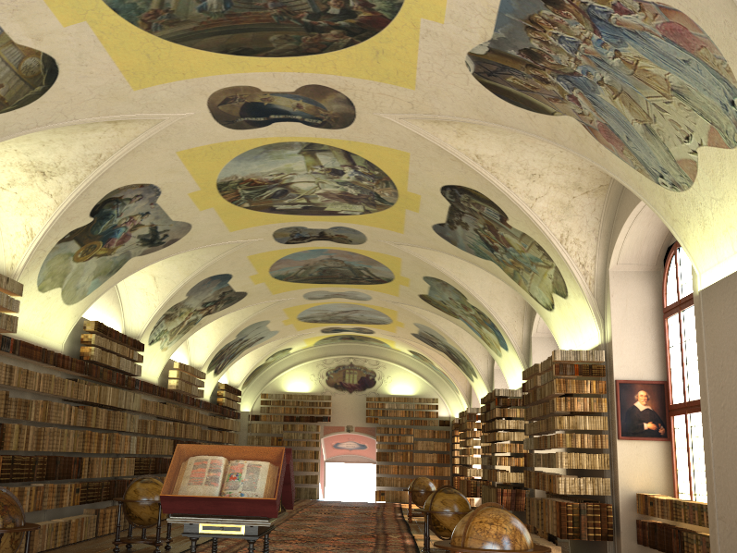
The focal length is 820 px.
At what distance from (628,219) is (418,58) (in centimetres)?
475

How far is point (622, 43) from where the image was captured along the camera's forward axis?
8650mm

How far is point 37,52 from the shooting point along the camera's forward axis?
10.5 meters

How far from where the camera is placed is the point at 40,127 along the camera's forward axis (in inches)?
477

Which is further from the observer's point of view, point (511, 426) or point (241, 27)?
point (511, 426)

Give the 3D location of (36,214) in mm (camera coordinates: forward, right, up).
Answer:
(14687, -6063, 1141)

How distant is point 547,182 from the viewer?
46.0 ft

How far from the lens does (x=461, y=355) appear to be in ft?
102

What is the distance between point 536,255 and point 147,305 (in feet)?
37.8

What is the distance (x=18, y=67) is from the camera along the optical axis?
1062 centimetres

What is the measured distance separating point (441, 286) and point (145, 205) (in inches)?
381

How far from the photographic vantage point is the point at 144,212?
54.9ft

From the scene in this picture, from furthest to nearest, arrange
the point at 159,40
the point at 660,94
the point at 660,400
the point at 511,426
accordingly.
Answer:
the point at 511,426
the point at 660,400
the point at 159,40
the point at 660,94

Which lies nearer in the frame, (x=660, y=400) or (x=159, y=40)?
(x=159, y=40)

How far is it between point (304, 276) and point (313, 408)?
1458 cm

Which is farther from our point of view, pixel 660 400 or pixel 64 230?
pixel 64 230

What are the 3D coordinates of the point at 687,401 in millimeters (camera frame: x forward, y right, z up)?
(13092, 4974, -1957)

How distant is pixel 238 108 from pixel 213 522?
285 inches

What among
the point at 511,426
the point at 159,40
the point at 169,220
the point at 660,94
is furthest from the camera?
the point at 511,426

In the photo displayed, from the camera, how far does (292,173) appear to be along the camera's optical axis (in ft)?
54.4

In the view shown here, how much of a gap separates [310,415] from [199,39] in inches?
1186

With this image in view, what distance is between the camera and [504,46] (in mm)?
10030

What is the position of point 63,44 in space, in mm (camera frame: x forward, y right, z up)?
(10559, -4003, 3041)
